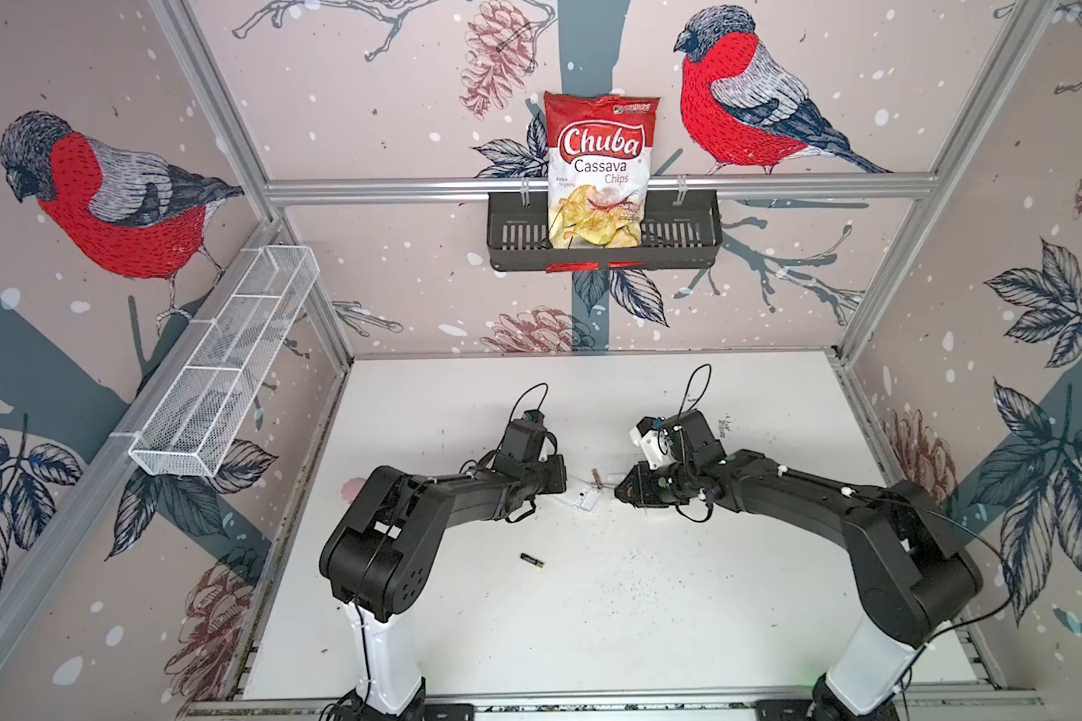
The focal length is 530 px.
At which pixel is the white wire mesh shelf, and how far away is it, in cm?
(218, 368), 78.5 cm
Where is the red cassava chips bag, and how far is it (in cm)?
(600, 146), 84.2 cm
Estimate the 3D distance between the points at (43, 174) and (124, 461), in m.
0.330
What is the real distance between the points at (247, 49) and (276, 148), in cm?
15.8
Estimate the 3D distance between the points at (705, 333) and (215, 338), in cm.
96.5
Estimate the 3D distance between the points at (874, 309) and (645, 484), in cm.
72.6
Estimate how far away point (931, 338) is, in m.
0.982
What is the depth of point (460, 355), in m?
1.273
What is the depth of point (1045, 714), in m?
0.765
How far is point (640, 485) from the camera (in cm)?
81.7
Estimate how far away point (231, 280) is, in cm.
85.6
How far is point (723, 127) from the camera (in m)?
0.903
